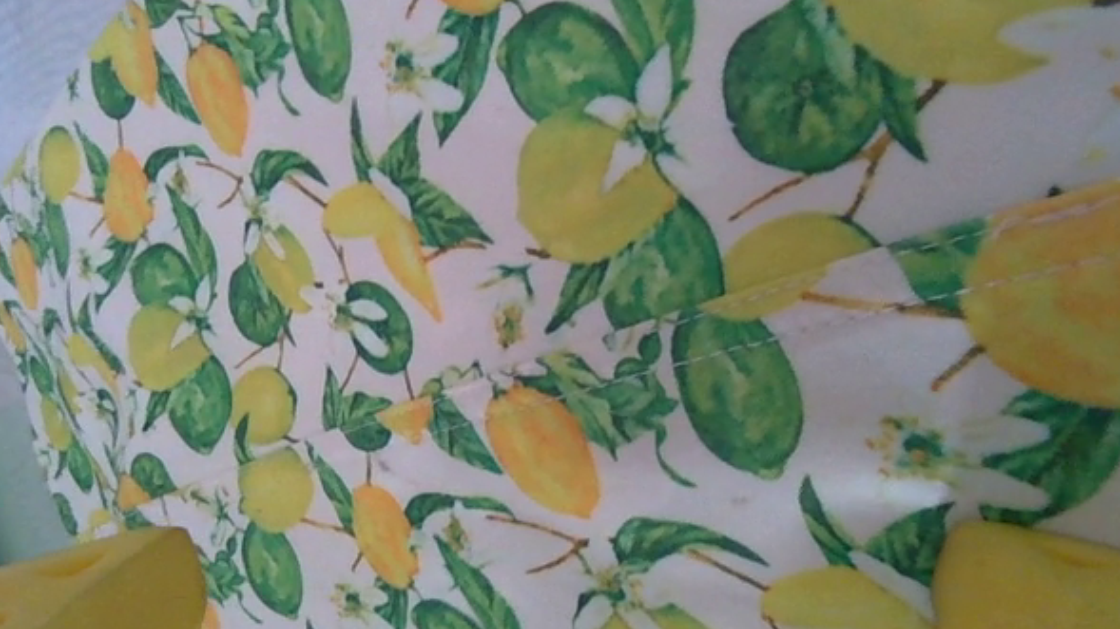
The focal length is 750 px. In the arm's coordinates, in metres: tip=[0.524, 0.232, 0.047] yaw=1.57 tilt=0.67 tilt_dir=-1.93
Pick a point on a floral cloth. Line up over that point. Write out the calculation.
Floral cloth: at (560, 236)
Going straight down, the gripper lands at: (674, 477)
Gap right in the picture ~ -0.020 m
Gap up in the picture ~ 0.035 m
Picture right, in the arm's axes = (cos(yaw), sin(yaw)) = (cos(1.57), sin(1.57)) = (0.001, 1.000)
Picture up, in the arm's axes = (-sin(yaw), cos(yaw)) = (-1.000, 0.001)
Move = gap right * picture right + gap up * picture up = -0.020 * (0.001, 1.000) + 0.035 * (-1.000, 0.001) = (-0.035, -0.020) m
Goal = tip + move = (0.524, 0.232) + (-0.035, -0.020) = (0.489, 0.212) m
Distance to move = sqrt((-0.035)**2 + (-0.020)**2) = 0.040 m
Lined up to begin with (within 0.02 m)? 0.040 >= 0.02, so no
